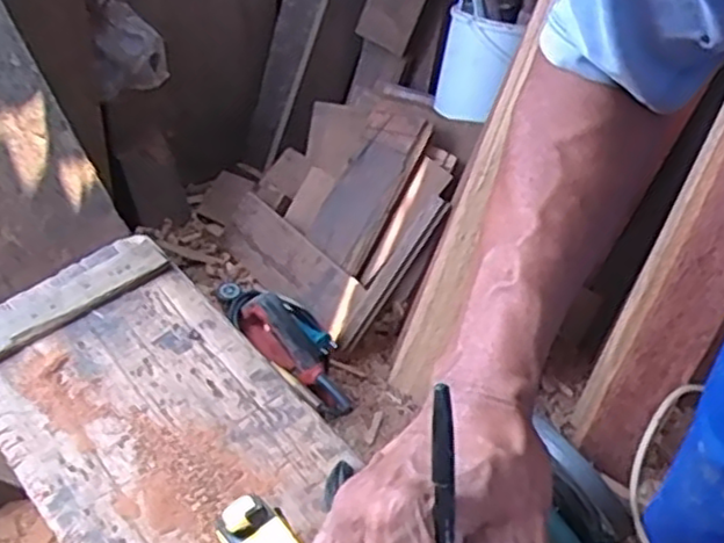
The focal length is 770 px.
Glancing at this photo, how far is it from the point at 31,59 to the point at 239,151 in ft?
1.918

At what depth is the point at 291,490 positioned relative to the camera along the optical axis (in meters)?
0.520

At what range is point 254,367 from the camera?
1.922 feet

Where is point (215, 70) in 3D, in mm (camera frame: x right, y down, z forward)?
(-292, -400, 1533)

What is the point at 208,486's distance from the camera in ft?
1.700

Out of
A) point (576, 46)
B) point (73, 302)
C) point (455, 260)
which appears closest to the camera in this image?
point (576, 46)

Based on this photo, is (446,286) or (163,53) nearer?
(446,286)

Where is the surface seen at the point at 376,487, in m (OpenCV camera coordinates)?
(0.006, 0.092, 0.329)

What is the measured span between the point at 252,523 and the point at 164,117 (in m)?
1.194

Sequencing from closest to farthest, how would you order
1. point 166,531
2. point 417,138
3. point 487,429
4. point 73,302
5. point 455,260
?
point 487,429, point 166,531, point 73,302, point 455,260, point 417,138

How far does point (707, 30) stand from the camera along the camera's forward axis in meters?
0.341

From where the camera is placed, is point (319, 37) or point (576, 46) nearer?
point (576, 46)

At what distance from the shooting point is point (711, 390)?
623 mm

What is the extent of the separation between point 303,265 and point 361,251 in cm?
11.9

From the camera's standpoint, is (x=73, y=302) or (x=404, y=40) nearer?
(x=73, y=302)

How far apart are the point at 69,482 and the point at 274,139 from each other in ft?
3.773

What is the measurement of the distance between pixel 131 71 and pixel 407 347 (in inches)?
27.68

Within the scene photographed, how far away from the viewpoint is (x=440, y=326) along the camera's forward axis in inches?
45.21

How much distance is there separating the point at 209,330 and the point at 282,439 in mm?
117

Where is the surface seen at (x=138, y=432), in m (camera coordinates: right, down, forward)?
(-0.159, 0.114, 0.549)

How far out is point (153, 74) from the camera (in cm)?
141.3

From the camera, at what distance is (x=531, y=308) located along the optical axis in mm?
375

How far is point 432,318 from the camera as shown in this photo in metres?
1.143
